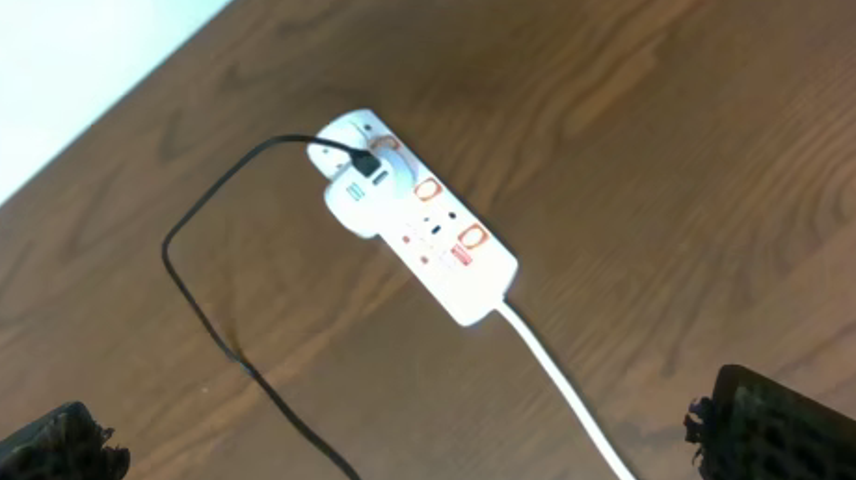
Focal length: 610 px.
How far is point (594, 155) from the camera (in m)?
0.485
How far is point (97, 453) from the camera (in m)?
0.093
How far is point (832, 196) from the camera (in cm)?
42.9
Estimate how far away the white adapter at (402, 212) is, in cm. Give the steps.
Actual size ~ 20.7 cm
Edges: (321, 131), (496, 306)
Size in pixels = sqrt((496 - 321)**2 + (306 - 131)**2) = 247 px
Distance from the camera = focal length * actual size / size in pixels = 610 * 20.7 / 247 = 51.1 cm
